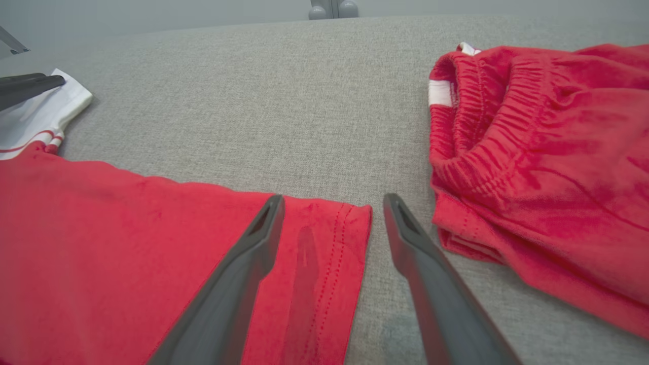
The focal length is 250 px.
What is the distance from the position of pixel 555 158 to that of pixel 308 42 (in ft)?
0.631

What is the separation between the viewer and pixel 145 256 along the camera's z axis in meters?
0.131

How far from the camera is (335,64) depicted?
0.626ft

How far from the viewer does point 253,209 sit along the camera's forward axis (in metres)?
0.135

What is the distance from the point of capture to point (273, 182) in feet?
0.482

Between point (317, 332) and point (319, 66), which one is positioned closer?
point (317, 332)

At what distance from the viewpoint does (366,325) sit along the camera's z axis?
0.110 meters

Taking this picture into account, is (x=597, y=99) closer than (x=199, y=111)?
Yes

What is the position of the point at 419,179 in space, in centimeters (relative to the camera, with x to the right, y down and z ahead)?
(5.2, 0.0, 13.7)

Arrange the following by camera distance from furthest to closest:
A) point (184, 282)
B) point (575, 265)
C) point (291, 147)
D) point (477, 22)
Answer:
point (477, 22), point (291, 147), point (184, 282), point (575, 265)

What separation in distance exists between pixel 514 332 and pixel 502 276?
23 millimetres

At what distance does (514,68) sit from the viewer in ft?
0.393

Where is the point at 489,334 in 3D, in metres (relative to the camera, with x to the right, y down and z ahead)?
(0.037, 0.035, 0.054)

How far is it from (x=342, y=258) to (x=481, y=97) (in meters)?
0.106

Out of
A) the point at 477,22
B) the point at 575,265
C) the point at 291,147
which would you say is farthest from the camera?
the point at 477,22

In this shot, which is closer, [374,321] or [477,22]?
[374,321]

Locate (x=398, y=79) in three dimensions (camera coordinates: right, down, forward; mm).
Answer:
(52, -71, 175)

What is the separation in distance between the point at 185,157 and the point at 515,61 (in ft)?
0.657

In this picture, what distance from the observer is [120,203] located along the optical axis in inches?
5.83

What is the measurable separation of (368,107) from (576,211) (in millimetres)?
116

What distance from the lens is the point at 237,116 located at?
0.176 metres

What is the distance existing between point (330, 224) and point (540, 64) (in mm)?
130

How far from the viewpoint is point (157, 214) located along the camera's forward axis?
141 mm
